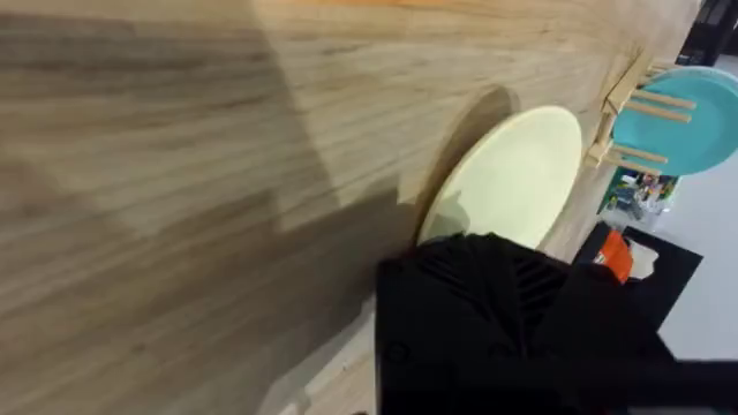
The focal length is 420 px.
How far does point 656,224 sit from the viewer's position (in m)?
2.322

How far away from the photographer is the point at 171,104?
78 mm

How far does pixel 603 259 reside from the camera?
0.905m

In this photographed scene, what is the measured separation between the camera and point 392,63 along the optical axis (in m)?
0.125

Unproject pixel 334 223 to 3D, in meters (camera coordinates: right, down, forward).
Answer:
(-0.010, 0.004, 0.135)

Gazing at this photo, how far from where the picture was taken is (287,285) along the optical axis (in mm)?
129

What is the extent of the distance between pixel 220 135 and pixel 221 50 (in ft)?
0.056

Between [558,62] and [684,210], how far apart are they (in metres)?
2.550

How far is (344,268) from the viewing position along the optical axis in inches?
5.96

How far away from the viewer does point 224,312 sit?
0.367 feet

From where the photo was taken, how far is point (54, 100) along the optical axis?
0.064 m

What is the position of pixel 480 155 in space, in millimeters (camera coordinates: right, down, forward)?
(52, -26, 190)

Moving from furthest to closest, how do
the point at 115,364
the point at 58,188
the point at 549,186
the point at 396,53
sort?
the point at 549,186 > the point at 396,53 > the point at 115,364 > the point at 58,188

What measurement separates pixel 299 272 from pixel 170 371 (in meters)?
0.044

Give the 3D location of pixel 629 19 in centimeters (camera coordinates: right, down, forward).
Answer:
(22.4, -16.4, 35.7)

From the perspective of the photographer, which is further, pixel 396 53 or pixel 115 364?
pixel 396 53

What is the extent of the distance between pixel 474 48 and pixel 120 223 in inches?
5.39

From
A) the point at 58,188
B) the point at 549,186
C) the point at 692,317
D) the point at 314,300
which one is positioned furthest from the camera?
the point at 692,317

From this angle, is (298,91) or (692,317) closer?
(298,91)

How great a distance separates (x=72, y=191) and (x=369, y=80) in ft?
0.257

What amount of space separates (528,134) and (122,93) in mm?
169

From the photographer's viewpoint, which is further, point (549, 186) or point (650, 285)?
point (650, 285)

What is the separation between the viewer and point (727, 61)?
1.988 m
